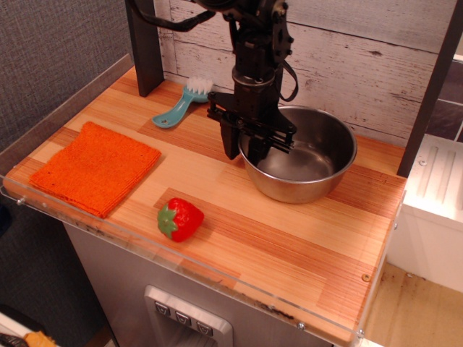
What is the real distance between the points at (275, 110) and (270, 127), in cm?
2.5
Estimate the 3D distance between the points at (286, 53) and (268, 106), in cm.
5.7
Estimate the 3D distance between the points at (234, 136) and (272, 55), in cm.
11.3
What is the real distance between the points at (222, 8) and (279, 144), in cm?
17.5
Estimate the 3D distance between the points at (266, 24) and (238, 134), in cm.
14.8
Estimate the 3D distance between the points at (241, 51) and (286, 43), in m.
0.041
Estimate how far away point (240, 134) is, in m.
0.478
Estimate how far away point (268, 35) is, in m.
0.387
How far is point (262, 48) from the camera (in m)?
0.372
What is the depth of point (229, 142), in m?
0.465
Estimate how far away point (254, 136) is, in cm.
43.8
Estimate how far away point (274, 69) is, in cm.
41.4
